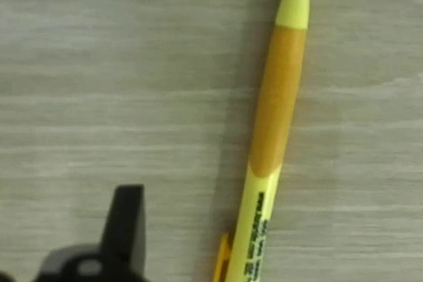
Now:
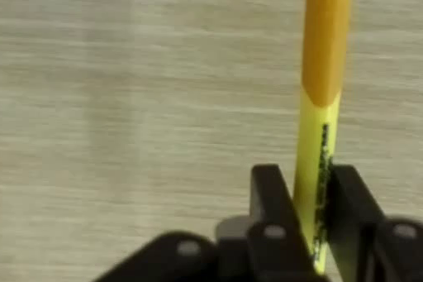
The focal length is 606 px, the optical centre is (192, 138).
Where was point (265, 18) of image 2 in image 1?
[353, 109]
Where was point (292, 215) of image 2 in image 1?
on the gripper
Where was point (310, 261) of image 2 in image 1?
on the gripper
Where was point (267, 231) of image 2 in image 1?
on the gripper
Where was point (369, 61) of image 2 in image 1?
out of view
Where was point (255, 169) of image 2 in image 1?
moved
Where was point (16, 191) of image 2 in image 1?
out of view
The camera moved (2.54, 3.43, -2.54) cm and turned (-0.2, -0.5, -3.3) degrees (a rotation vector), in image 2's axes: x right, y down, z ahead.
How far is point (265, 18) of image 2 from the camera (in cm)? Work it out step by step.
Same point in image 1: (353, 109)
Lens distortion: small
Without the rotation = (353, 109) rotated by (0.2, 0.5, 3.3) degrees = (360, 116)
Parallax in y = 116 - 18 = 98 px
Pixels from centre = 116 - 138 = -22 px
Depth = (focal length * move down - pixels from centre * move ahead) / parallax = (606 * 3.43 - (-22) * (-2.54)) / 98 = (2078.58 - 55.88) / 98 = 2022.7 / 98 = 20.6 cm
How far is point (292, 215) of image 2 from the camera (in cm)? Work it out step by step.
Same point in image 1: it moves with the camera, so can't triangulate
Depth by eye ≈ 13.7 cm
